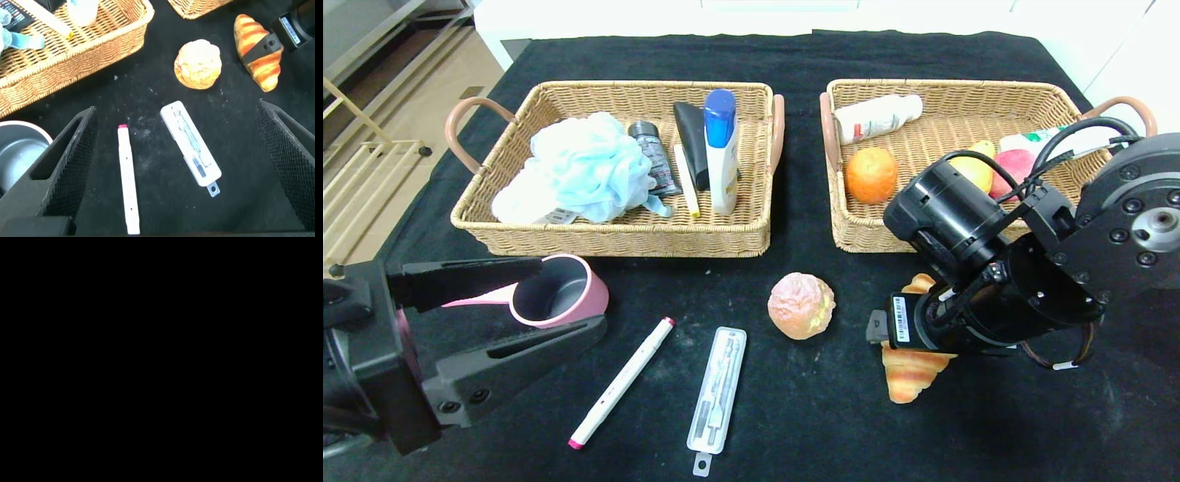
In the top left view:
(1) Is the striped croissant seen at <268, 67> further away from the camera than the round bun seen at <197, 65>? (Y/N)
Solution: Y
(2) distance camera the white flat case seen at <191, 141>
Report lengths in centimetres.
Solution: Roughly 30.5 centimetres from the viewpoint.
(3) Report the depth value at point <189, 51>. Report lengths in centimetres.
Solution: Roughly 31.7 centimetres.
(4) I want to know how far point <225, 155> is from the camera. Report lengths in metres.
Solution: Its depth is about 0.324 metres.
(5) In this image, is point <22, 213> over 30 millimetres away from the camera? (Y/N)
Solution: Y
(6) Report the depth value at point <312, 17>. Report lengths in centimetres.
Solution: 27.3 centimetres or so.
